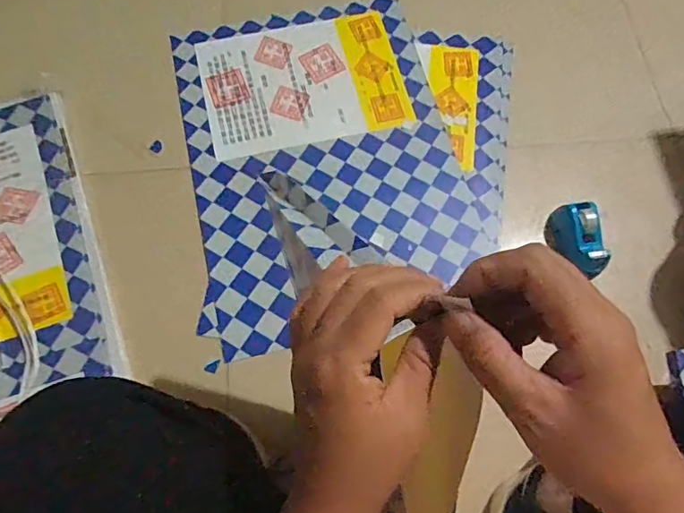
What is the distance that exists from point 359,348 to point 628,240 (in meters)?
0.78

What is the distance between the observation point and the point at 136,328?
0.78m

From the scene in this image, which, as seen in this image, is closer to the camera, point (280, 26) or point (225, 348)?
point (225, 348)

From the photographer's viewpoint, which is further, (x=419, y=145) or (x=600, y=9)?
(x=600, y=9)

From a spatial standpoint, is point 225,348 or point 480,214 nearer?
point 225,348

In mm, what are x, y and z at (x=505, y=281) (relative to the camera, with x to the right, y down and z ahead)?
(78, 12, 252)

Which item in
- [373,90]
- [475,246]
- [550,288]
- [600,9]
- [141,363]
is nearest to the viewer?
[550,288]

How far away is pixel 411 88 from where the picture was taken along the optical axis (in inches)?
39.11

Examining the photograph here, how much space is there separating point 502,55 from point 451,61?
0.322ft

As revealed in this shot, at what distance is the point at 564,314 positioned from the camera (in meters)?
0.24

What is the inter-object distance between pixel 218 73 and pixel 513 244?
620mm

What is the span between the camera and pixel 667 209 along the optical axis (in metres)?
0.90

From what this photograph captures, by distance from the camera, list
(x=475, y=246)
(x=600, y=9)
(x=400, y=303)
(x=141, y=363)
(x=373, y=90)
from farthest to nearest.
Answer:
(x=600, y=9) > (x=373, y=90) > (x=475, y=246) > (x=141, y=363) > (x=400, y=303)

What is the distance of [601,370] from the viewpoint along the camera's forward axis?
0.754 feet

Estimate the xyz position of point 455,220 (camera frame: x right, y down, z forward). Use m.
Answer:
(0.190, -0.060, 0.885)

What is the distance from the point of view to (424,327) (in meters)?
0.28

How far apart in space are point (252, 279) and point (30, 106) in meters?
0.52

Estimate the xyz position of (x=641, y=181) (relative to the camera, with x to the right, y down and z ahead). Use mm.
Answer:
(511, -128, 907)

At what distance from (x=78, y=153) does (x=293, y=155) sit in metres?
0.37

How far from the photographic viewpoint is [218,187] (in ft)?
2.94

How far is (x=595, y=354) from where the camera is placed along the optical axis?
0.758 ft

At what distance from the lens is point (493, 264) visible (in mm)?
256

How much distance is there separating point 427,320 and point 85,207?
75.0 cm
